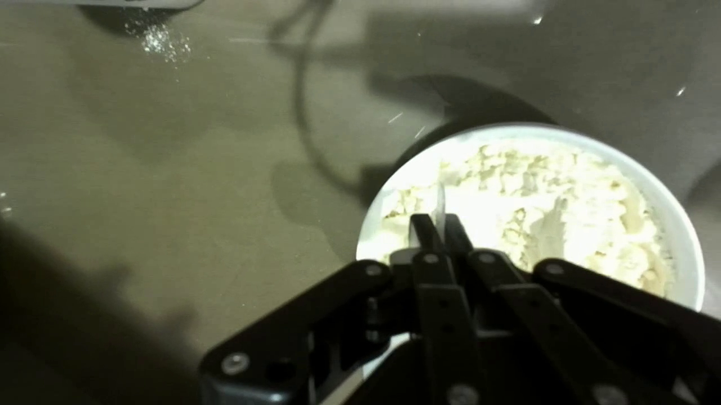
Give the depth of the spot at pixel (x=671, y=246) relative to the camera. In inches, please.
Around 7.2 inches
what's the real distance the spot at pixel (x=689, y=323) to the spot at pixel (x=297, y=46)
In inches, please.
Around 9.8 inches
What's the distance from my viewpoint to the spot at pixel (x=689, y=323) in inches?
Around 3.8 inches
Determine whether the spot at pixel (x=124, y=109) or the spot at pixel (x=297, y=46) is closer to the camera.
The spot at pixel (x=297, y=46)
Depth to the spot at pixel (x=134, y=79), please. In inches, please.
Around 12.5 inches
